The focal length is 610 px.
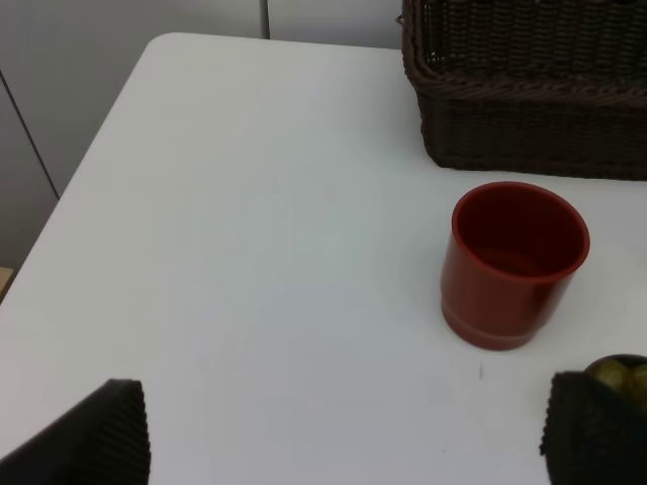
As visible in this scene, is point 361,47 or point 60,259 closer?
point 60,259

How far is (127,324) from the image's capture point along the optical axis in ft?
1.354

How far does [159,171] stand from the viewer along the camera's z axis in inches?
19.98

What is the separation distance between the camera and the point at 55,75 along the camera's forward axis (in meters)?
0.718

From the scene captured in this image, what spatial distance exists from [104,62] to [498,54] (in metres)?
0.429

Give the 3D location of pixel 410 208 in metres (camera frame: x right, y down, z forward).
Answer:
(0.066, -0.030, 0.491)

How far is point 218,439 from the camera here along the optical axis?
36.5cm

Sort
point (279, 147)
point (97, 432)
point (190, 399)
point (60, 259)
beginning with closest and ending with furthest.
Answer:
point (97, 432) → point (190, 399) → point (60, 259) → point (279, 147)

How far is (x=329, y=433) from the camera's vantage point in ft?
1.212

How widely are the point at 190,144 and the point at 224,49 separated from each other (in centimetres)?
14.5

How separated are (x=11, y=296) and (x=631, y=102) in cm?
44.8

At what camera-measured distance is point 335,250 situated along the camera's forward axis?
46.1 cm

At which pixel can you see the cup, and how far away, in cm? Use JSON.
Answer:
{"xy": [516, 262], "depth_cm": 43.4}

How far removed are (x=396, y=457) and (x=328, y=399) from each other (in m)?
0.054

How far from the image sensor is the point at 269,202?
19.28 inches

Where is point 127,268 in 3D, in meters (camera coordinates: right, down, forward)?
(-0.145, 0.016, 0.443)

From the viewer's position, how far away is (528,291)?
0.349 meters

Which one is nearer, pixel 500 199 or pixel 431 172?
pixel 500 199
